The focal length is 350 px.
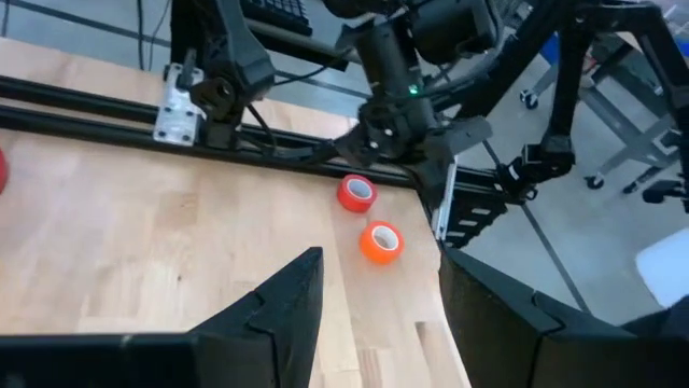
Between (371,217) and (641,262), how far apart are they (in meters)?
2.781

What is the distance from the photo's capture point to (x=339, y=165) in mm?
588

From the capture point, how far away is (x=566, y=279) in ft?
6.886

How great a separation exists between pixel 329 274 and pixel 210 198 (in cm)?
18.9

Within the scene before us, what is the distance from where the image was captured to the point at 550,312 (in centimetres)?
6.5

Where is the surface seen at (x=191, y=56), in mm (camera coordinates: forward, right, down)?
(552, -249, -225)

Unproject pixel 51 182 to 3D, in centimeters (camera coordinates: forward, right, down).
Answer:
(39.5, -33.9, -1.7)

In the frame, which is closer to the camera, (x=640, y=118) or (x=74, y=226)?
(x=74, y=226)

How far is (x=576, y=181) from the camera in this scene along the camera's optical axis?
3.043 metres

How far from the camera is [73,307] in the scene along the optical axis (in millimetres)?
328

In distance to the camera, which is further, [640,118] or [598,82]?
[598,82]

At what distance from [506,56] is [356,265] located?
0.353 metres

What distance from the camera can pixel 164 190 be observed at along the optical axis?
0.447 meters

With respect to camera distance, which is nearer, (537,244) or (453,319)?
(453,319)

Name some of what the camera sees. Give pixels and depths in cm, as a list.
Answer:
- red tape roll (357, 193): 57.1 cm
- orange tape roll (379, 241): 52.0 cm

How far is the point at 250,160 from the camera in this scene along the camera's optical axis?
1.722ft

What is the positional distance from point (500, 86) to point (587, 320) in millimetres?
507

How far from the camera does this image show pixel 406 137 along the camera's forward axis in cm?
35.1
